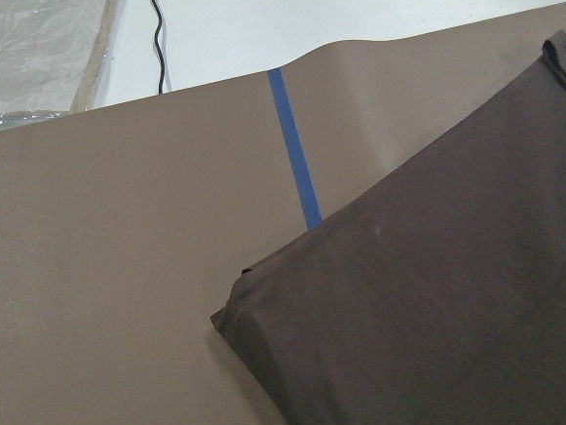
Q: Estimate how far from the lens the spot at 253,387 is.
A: The camera is 23.7 centimetres from the spot at 253,387.
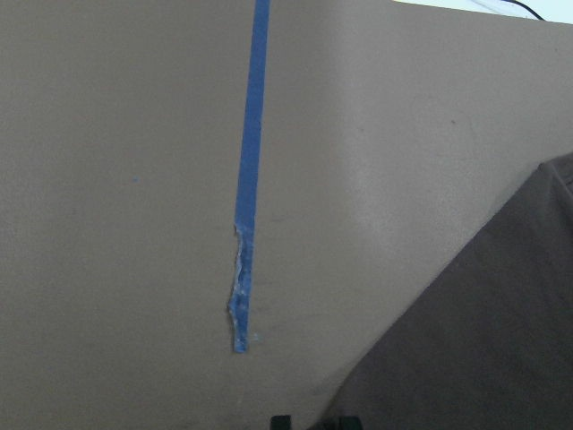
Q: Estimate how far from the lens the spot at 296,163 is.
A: The camera is 22.5 centimetres from the spot at 296,163.
